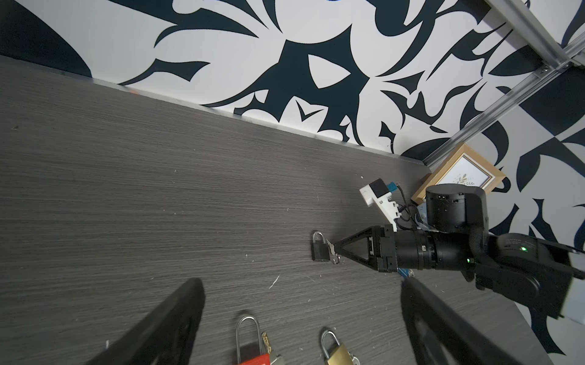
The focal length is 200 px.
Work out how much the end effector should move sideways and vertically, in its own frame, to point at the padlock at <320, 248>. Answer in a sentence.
You'd move 4.0 centimetres right and 19.0 centimetres down.

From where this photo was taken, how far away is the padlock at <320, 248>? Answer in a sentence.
It's roughly 37.0 centimetres from the lens.

